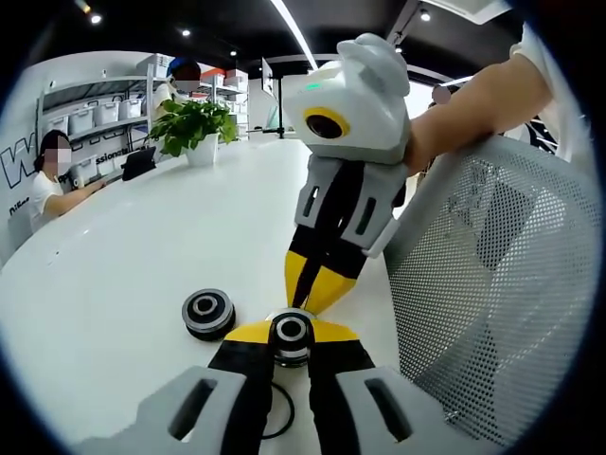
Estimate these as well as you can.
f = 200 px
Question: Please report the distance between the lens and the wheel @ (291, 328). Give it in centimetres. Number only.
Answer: 12.0

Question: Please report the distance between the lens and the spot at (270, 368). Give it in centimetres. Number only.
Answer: 7.2

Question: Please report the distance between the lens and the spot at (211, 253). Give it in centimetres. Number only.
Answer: 22.3

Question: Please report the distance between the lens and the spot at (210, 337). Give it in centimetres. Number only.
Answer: 12.1

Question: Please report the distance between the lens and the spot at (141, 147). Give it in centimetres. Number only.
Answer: 196.2

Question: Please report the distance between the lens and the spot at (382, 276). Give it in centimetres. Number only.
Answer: 19.1

